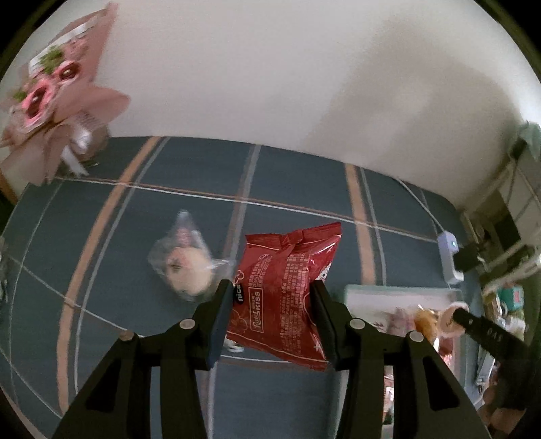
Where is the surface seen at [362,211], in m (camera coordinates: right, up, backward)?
(0.171, 0.039, -0.353)

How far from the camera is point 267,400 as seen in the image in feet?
0.601

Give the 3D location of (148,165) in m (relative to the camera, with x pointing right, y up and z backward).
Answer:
(-0.225, 0.124, -0.327)

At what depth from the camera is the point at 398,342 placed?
6.3cm

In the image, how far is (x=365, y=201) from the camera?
1.210ft

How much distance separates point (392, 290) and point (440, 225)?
289mm

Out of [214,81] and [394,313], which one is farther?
[214,81]

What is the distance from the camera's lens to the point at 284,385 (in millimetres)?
196

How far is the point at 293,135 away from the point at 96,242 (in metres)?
0.403

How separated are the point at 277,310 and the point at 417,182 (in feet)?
1.780

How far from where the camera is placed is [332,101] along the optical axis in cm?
31.0

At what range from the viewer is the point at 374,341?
0.201 feet

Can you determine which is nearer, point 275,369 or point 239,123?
point 275,369

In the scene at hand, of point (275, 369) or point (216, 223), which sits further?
point (216, 223)

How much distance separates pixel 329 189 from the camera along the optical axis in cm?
36.6

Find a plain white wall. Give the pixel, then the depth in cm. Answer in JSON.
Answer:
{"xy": [271, 68], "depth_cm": 26.8}

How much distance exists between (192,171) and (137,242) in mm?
155

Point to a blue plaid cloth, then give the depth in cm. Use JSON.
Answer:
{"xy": [169, 203], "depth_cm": 29.5}

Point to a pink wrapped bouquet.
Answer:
[57, 95]

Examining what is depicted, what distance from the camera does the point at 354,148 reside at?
0.389 metres
